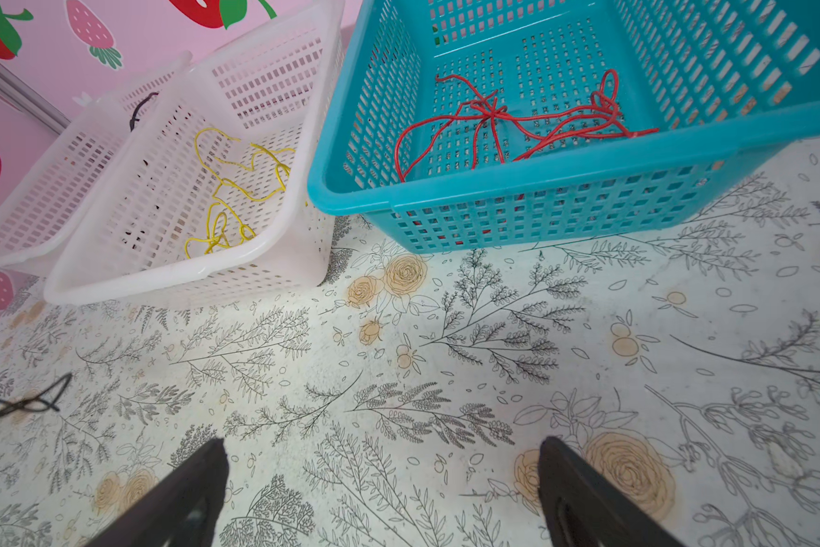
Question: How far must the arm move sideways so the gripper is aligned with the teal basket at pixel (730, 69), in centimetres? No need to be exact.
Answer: right: 20 centimetres

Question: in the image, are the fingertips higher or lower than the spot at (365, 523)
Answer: higher

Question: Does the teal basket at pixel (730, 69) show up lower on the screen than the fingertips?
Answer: no

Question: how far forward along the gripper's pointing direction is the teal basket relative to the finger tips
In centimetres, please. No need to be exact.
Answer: 15 centimetres

